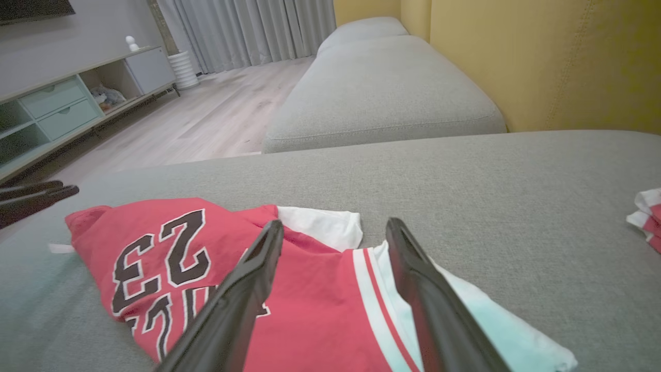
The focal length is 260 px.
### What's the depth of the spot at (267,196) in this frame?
0.32 m, roughly.

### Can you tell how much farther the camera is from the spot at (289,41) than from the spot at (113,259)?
Just about 3.02 m.

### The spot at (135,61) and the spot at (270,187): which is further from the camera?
The spot at (135,61), it's more distant.

